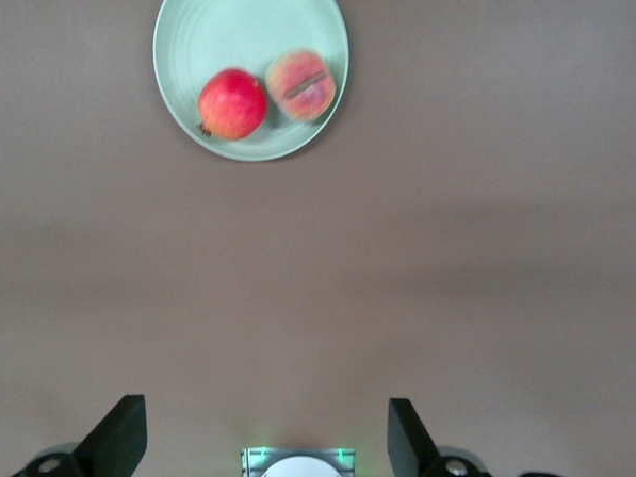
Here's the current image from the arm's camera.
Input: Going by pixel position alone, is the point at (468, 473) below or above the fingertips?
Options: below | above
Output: below
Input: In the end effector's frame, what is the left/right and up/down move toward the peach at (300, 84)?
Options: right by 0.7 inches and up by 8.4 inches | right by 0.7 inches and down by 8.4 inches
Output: right by 0.7 inches and up by 8.4 inches
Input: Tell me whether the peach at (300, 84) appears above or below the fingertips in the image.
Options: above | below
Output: above
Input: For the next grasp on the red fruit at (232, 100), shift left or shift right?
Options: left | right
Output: left
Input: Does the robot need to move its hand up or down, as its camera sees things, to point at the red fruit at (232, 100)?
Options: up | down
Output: up
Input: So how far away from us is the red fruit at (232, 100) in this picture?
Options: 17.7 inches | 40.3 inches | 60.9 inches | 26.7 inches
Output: 17.7 inches
